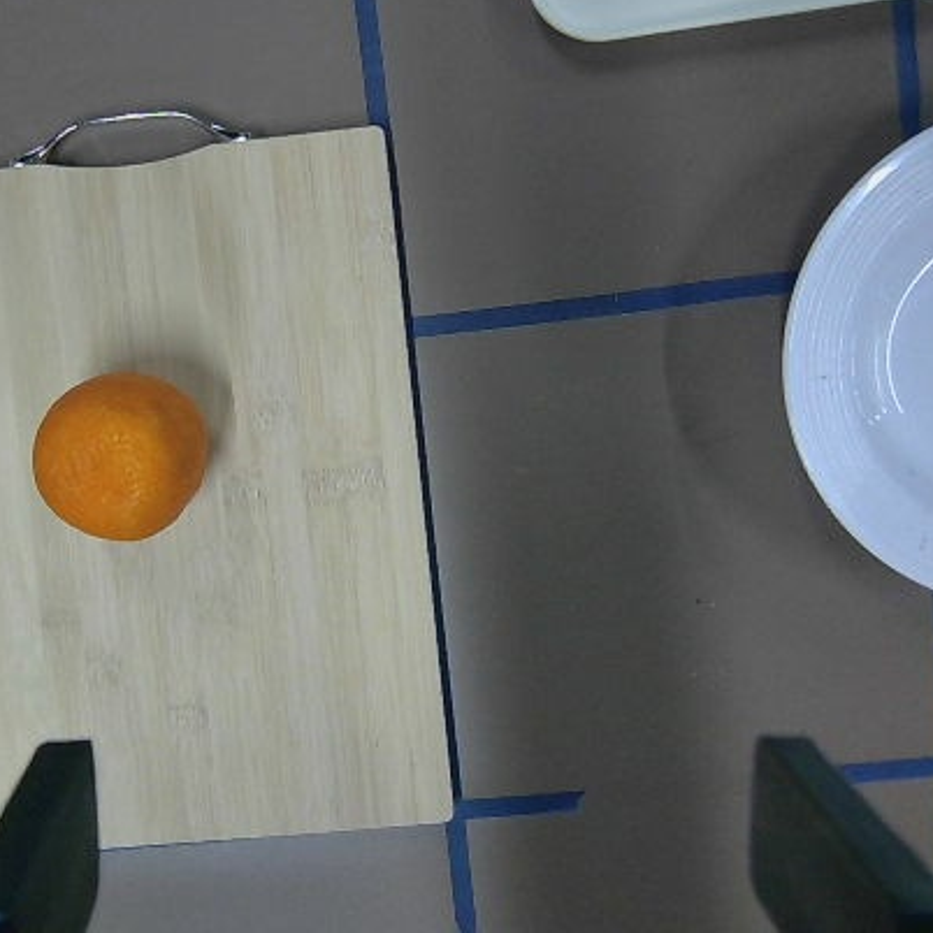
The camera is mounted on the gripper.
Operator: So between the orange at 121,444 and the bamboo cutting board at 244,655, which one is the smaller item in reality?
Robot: The orange.
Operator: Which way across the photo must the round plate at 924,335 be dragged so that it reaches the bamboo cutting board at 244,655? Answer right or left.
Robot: Left.
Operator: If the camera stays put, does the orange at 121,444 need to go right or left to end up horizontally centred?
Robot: Right.
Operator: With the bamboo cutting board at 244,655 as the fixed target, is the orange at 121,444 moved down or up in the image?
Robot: Down.
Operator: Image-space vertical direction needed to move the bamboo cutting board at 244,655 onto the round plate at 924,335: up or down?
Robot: Up.
